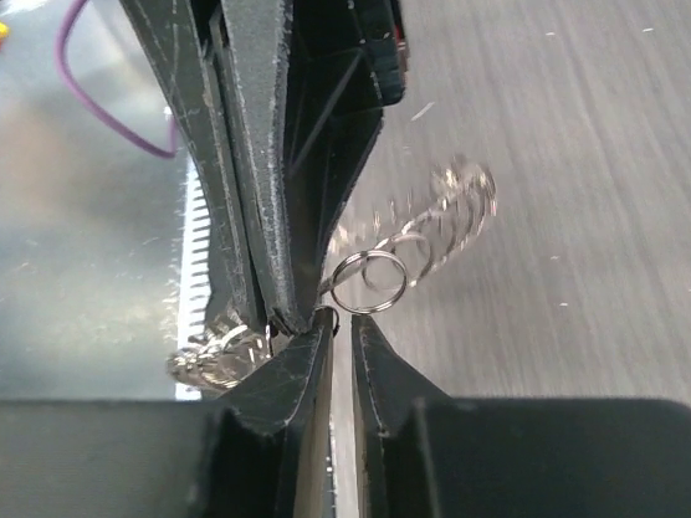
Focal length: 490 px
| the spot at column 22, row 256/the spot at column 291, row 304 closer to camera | The spot at column 291, row 304. |
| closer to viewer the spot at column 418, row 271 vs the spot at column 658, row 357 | The spot at column 658, row 357. |
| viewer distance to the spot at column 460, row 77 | 420 mm. |
